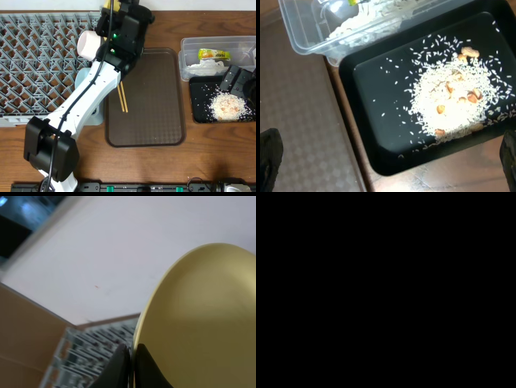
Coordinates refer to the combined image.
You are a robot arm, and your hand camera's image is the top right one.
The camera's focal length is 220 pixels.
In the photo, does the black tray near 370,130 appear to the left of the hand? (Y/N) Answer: Y
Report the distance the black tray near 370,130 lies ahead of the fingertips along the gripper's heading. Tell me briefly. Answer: The approach-axis offset between the TCP and the black tray near 370,130 is 210mm.
